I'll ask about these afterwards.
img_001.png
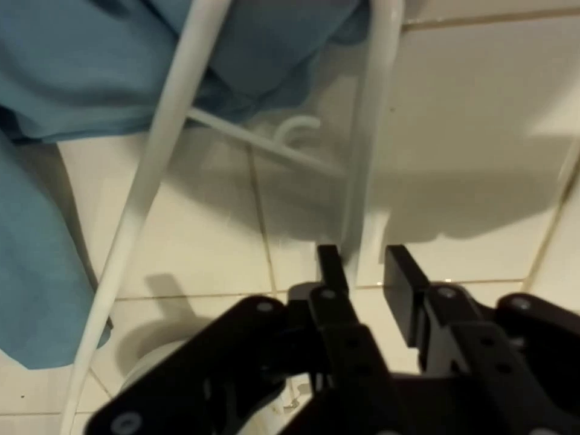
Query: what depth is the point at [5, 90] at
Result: 11.1 centimeters
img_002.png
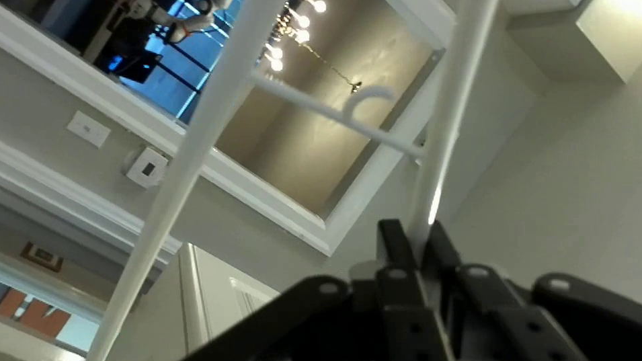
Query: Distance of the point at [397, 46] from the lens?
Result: 391.2 centimeters
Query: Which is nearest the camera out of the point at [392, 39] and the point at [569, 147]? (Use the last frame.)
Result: the point at [569, 147]
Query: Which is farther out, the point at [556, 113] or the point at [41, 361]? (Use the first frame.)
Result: the point at [41, 361]
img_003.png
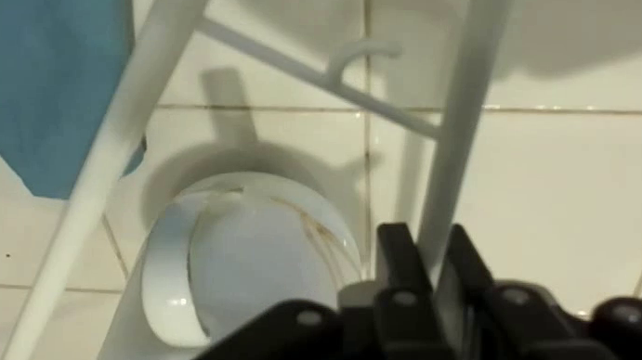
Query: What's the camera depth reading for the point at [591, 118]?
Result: 22.4 centimeters
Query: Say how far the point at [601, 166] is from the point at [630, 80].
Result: 3.6 centimeters
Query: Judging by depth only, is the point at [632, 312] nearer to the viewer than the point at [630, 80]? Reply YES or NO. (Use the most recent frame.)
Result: YES
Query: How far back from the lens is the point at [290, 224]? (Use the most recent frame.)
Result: 21.2 centimeters
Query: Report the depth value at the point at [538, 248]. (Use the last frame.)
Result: 26.9 centimeters
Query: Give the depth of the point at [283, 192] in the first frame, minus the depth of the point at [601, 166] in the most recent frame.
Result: -7.6 centimeters
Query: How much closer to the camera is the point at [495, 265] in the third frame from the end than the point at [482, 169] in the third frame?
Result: 6.1 centimeters
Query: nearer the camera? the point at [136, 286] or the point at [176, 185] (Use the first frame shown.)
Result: the point at [176, 185]
